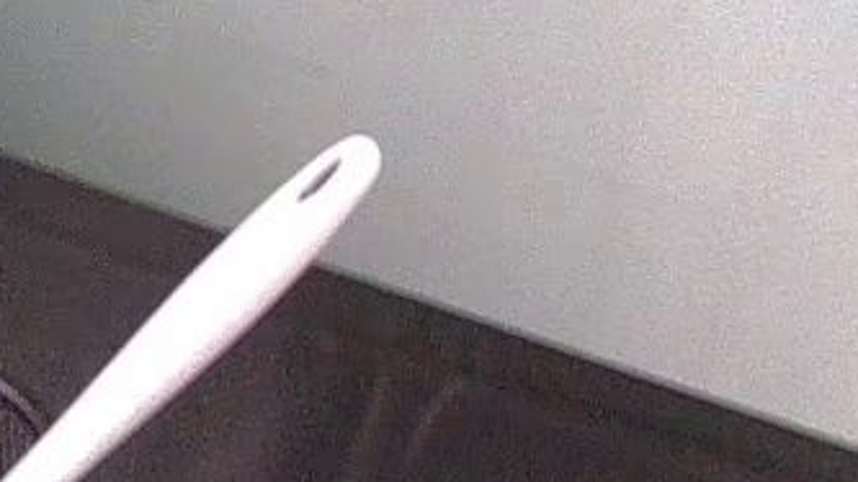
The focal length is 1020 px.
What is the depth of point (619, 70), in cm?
68.3
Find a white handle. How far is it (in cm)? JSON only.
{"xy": [240, 279], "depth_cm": 16.8}
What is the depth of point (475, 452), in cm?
37.1
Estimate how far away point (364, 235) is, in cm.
79.9
